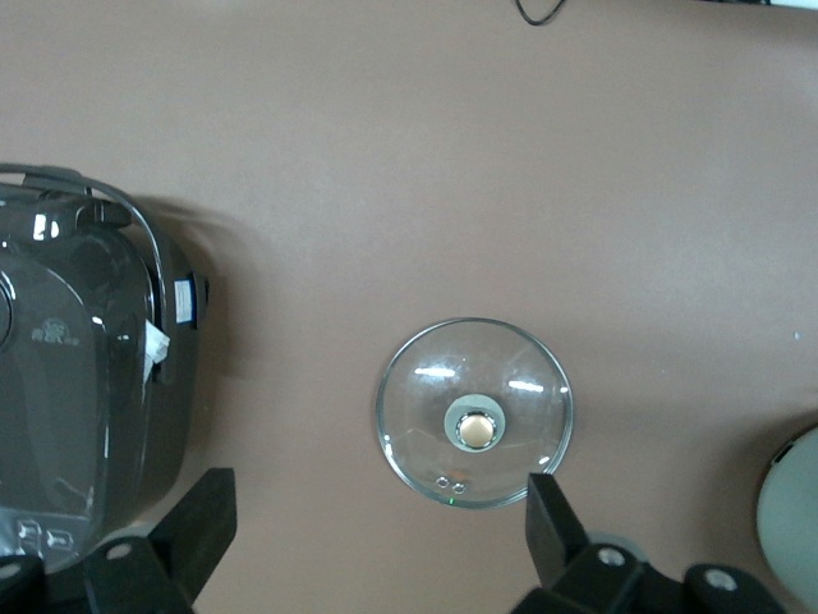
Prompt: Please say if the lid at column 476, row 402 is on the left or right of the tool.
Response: The answer is right.

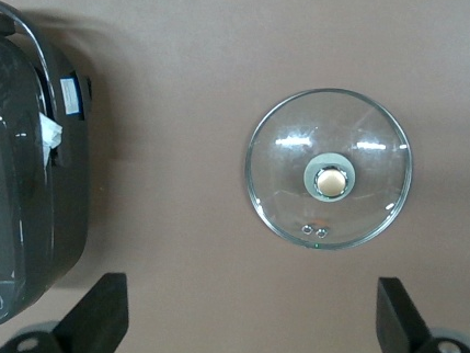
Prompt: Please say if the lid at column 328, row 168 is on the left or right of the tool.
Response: The answer is right.

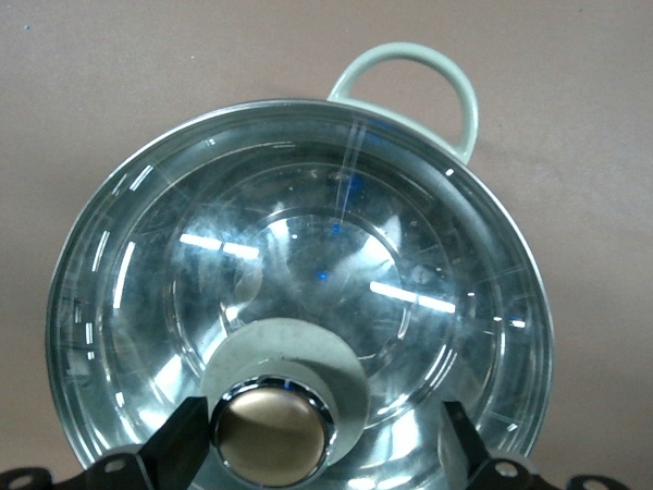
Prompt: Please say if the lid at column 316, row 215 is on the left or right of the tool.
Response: The answer is left.

